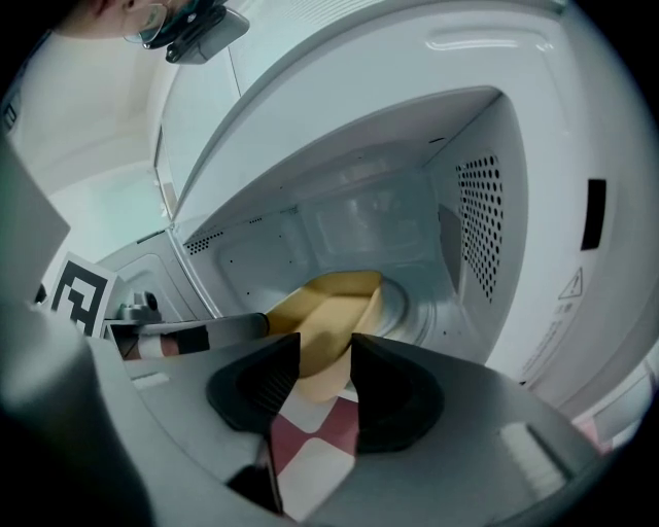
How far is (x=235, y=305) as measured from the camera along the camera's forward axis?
221mm

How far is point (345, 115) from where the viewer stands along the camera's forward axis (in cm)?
3.8

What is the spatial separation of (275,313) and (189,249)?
146 mm

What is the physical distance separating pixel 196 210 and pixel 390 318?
0.24 m

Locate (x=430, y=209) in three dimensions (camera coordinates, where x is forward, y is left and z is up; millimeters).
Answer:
(246, -184, 90)

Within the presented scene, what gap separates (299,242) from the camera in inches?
14.31

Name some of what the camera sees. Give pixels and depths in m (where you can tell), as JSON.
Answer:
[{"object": "container", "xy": [332, 301], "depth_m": 0.198}, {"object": "round turntable", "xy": [417, 309], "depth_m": 0.179}, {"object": "open microwave", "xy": [484, 196]}]

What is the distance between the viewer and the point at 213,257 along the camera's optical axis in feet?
0.64

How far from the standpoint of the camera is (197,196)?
0.09m

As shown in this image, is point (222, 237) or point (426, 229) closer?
point (222, 237)

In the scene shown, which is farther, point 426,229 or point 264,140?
point 426,229

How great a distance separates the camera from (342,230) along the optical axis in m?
0.35

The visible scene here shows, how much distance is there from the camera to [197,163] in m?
0.07

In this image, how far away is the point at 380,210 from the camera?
0.29 metres

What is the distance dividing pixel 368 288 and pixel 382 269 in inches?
5.66

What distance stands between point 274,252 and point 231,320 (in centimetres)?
21.4

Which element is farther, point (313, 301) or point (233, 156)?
point (313, 301)

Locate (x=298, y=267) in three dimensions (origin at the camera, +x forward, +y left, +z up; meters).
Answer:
(0.358, 0.073, -0.019)
